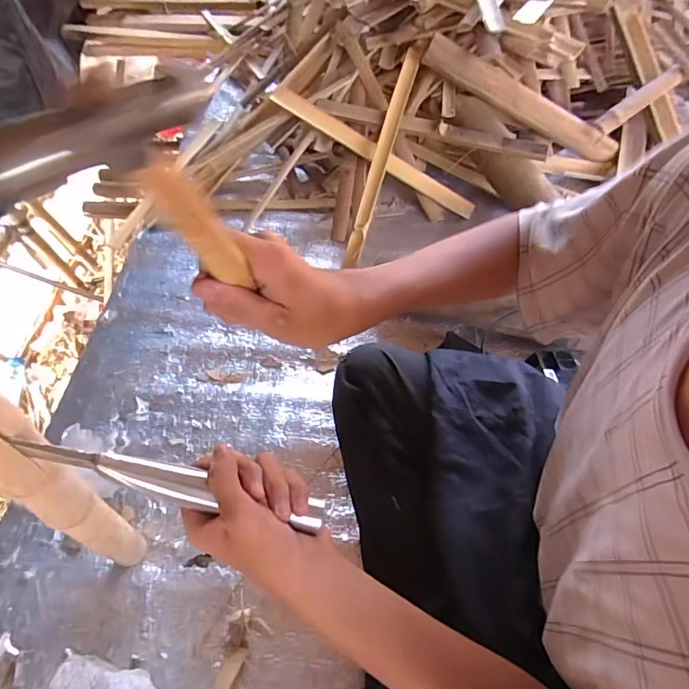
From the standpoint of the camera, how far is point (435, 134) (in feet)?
3.146

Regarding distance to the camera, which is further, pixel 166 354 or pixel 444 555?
pixel 166 354

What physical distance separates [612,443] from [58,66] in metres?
1.581

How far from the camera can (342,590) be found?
0.359m

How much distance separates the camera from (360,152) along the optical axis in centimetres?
103.2

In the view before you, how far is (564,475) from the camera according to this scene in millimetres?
335

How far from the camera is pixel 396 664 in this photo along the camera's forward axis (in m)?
0.342

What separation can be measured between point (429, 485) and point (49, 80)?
1.418 m

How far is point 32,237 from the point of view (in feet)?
4.640

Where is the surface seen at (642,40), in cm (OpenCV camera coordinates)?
(73.3, -74.8, 111.9)

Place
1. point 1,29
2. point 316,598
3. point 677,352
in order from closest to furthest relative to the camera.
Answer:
point 677,352 → point 316,598 → point 1,29

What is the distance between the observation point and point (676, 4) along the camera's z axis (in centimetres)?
111.4

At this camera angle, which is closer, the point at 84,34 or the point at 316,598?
the point at 316,598

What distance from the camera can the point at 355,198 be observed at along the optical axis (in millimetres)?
1072

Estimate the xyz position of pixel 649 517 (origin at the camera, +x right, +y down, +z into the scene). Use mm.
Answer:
(141, 80, 210)

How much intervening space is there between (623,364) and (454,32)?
106.1cm

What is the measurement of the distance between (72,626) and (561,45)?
1324mm

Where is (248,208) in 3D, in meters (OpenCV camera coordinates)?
(-0.240, -0.338, 1.130)

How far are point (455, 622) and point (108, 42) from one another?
1910mm

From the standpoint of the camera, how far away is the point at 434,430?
582 millimetres

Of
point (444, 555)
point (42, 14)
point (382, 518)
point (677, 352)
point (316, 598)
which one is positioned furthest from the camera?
point (42, 14)

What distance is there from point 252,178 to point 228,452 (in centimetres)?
97.7

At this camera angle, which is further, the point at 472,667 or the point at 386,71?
the point at 386,71
